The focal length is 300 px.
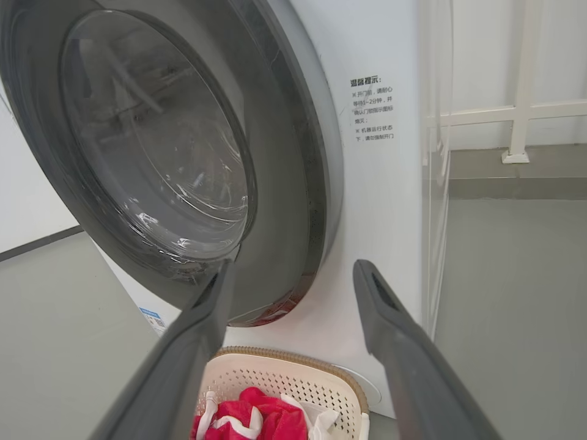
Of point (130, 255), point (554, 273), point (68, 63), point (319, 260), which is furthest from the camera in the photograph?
point (554, 273)

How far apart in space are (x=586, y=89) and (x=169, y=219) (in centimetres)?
115.8

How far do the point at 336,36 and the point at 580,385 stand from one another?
2.049ft

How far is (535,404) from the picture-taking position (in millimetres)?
452

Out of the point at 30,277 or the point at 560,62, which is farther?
the point at 30,277

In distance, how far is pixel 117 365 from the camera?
713 millimetres

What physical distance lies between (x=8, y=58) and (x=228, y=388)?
58.0cm

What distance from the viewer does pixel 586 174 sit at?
815 millimetres

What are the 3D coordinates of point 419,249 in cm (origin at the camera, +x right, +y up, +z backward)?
(11.6, -2.7, -27.9)

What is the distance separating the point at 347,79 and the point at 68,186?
0.454 m

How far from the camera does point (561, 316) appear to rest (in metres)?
0.565

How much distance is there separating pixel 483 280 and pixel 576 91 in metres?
0.659

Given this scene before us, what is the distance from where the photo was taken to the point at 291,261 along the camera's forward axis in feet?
0.984

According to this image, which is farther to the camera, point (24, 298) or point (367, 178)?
point (24, 298)

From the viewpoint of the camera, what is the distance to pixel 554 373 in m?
0.483

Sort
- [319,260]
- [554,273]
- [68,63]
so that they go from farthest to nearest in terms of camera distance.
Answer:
[554,273]
[68,63]
[319,260]

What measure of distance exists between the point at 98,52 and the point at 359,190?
33.3cm

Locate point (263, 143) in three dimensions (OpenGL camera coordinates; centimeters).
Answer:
(-2.4, 6.2, -24.1)

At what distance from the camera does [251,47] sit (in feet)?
0.644

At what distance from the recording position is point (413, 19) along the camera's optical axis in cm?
19.1

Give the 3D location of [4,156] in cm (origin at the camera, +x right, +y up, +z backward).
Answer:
(-112.0, 24.8, -108.3)

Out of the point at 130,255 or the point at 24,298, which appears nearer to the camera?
the point at 130,255

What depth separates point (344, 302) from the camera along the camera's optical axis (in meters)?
0.361
